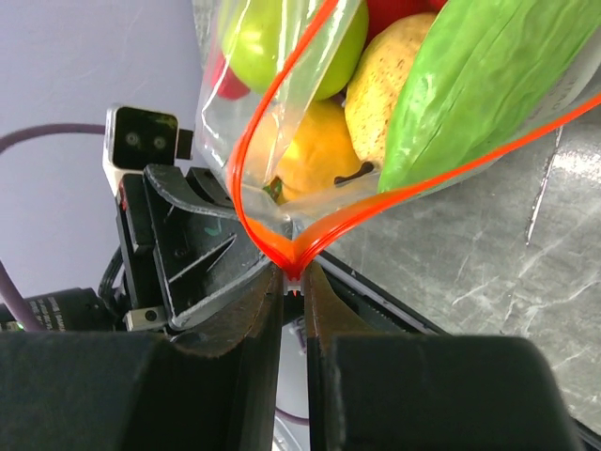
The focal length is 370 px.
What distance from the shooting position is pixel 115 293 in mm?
255

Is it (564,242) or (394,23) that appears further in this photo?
(564,242)

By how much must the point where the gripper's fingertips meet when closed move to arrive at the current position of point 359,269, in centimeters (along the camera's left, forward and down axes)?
(-5.9, 23.7, 2.9)

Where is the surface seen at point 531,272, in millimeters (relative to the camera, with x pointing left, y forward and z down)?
(-144, 235, 32)

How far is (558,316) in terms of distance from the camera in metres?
0.23

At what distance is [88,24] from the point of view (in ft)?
1.59

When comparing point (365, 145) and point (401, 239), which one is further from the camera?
point (401, 239)

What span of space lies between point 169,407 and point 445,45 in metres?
0.14

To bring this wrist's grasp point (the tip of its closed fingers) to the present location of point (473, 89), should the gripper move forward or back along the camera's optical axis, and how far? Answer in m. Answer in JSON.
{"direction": "back", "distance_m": 0.021}

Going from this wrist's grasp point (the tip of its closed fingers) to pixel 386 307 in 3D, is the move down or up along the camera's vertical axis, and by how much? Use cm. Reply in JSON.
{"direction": "down", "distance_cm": 6.7}

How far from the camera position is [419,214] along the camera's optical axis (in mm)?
297

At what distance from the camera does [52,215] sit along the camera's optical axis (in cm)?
54.1

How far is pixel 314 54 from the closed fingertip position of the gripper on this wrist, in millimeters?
92

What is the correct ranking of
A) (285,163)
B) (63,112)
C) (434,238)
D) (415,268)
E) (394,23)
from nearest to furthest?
(394,23)
(285,163)
(434,238)
(415,268)
(63,112)

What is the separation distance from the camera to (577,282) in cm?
21.4

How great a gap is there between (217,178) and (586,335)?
24.4 centimetres

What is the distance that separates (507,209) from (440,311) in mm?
112

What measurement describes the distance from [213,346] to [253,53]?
0.488 ft

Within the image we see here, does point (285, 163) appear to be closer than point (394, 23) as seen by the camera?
No

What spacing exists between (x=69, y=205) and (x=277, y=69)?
1.679 feet

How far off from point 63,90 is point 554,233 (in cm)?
58.3

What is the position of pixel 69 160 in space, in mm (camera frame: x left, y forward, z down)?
(345, 528, -92)

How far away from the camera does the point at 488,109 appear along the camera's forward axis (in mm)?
132

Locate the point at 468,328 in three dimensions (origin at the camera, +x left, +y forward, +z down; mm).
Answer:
(-127, 291, 83)

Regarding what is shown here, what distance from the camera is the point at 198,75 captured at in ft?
1.92

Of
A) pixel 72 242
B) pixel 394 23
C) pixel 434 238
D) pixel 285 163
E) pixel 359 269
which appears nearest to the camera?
pixel 394 23

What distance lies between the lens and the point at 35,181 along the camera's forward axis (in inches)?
20.23
